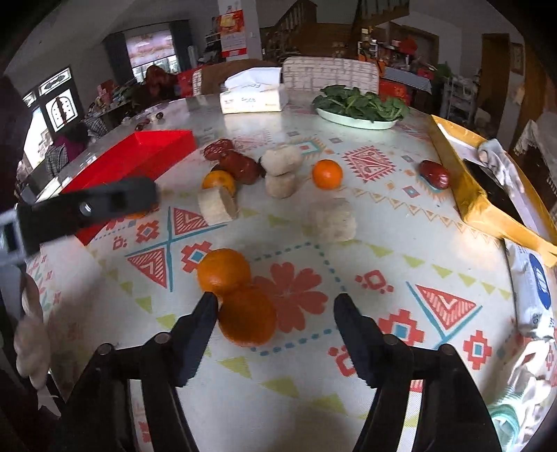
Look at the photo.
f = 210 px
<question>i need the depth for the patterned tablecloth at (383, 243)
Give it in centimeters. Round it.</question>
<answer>about 16 cm</answer>
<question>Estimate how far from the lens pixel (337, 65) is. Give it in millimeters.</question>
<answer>about 624 mm</answer>
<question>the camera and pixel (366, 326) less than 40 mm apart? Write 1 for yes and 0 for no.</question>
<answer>0</answer>
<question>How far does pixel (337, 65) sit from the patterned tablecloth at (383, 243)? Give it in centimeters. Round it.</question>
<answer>about 86 cm</answer>
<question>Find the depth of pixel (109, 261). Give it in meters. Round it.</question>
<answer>about 0.17 m</answer>
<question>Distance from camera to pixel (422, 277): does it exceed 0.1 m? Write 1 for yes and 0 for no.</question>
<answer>1</answer>
